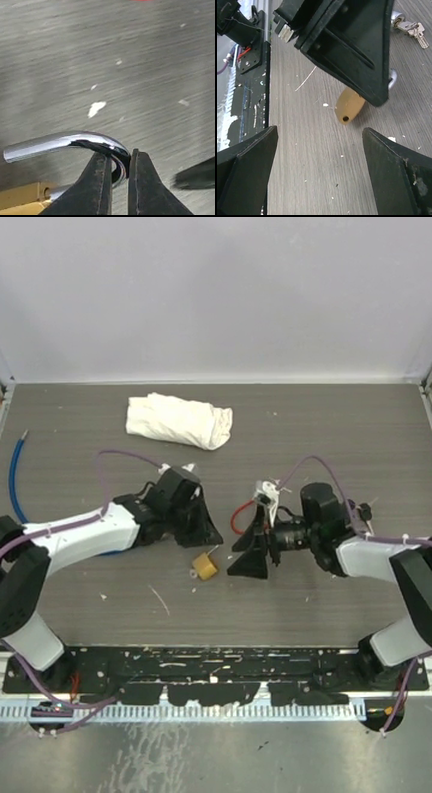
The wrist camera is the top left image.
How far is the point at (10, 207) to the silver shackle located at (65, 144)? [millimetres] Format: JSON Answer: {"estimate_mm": 48}
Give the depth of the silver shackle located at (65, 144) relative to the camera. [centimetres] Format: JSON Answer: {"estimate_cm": 13.3}
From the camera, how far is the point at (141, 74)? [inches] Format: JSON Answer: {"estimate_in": 8.5}
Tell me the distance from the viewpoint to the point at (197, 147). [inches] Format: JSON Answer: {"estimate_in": 10.6}
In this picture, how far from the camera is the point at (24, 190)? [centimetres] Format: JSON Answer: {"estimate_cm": 16.6}
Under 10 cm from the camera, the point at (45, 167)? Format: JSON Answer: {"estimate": false}
